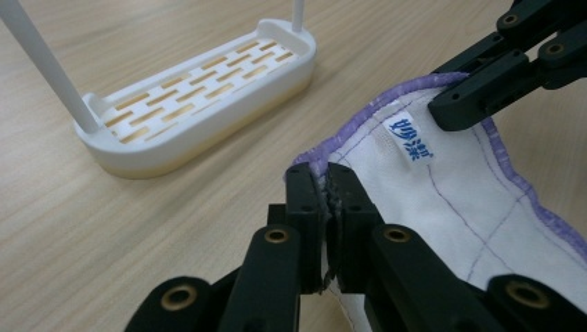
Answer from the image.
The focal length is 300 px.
Question: Identify the one closer to the camera: the spot at pixel (x=326, y=316) or the spot at pixel (x=296, y=181).
Answer: The spot at pixel (x=296, y=181)

Question: Distance of the spot at pixel (x=100, y=145) from the lens, in mm?
Answer: 150 millimetres

Question: Would you say the spot at pixel (x=26, y=310) sits under 250 millimetres away from the camera?
Answer: Yes

Question: Report the depth value at the spot at pixel (x=46, y=255). Measure in mm.
Answer: 141 millimetres

Question: The spot at pixel (x=424, y=21) is it farther from camera than the spot at pixel (x=350, y=71)?
Answer: Yes

Question: What's the length of the vector from the spot at pixel (x=424, y=21) to the spot at pixel (x=26, y=310), in mm?
Answer: 368 millimetres

